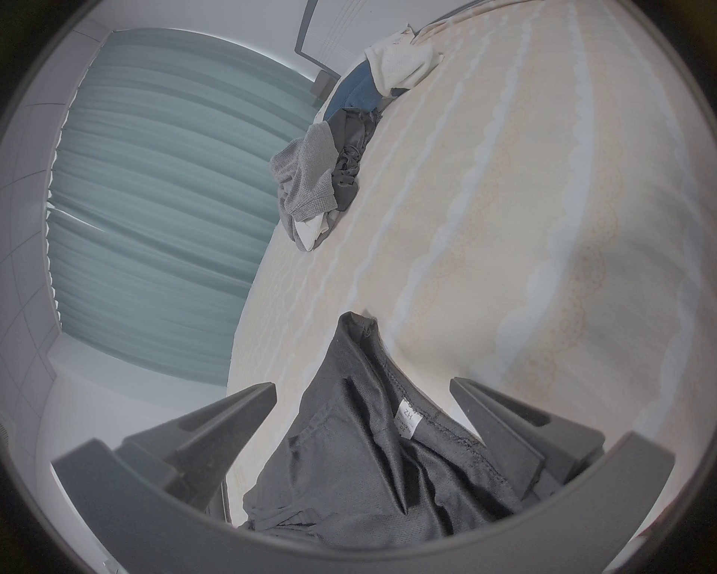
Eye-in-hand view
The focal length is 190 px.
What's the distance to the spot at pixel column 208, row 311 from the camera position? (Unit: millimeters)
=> 1534 millimeters
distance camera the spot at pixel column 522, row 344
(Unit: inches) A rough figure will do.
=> 3 inches
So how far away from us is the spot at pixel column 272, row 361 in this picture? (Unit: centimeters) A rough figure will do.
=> 39 centimeters
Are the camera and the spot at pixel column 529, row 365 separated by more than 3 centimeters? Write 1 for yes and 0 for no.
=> 1
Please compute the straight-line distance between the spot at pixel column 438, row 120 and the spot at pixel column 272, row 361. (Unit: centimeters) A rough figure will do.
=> 51 centimeters
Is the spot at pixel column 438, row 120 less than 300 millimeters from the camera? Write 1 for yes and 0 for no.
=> 1
